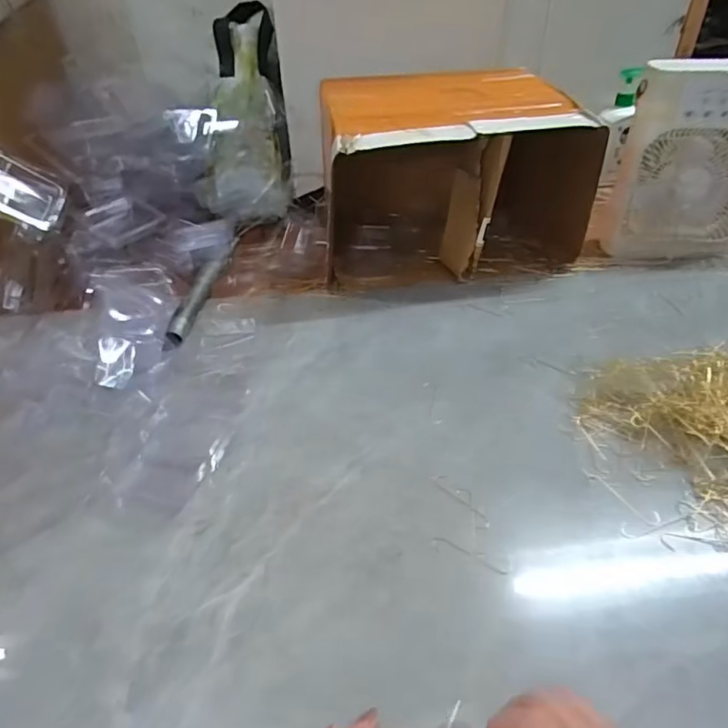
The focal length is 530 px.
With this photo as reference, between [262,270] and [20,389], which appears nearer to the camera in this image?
[20,389]

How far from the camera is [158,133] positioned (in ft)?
2.655

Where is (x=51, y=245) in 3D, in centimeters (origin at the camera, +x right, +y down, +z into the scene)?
(-40.9, -15.6, 69.8)

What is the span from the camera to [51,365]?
0.598 metres

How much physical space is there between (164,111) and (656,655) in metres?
0.895

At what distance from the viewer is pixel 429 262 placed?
0.790m

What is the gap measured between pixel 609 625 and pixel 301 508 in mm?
250

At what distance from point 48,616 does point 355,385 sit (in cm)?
32.9

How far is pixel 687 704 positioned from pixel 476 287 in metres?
0.512

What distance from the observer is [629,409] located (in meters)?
0.522

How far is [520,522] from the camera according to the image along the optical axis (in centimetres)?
44.4

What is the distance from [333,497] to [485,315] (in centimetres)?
33.3

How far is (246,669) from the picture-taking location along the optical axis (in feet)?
1.187

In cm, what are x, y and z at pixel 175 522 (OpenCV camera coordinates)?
(-16.1, 13.5, 45.5)

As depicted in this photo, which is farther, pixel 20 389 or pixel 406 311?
pixel 406 311

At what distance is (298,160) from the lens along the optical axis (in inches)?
36.22

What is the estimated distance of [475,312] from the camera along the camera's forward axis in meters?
0.681

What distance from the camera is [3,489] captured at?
0.488 m

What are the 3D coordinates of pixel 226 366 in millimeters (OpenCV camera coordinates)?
(-155, 3, 601)

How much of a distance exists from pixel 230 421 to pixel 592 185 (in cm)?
55.0

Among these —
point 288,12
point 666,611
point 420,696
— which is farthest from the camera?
point 288,12

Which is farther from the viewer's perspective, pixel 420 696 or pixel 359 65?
pixel 359 65

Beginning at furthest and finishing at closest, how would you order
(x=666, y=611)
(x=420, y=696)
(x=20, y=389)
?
(x=20, y=389) → (x=666, y=611) → (x=420, y=696)
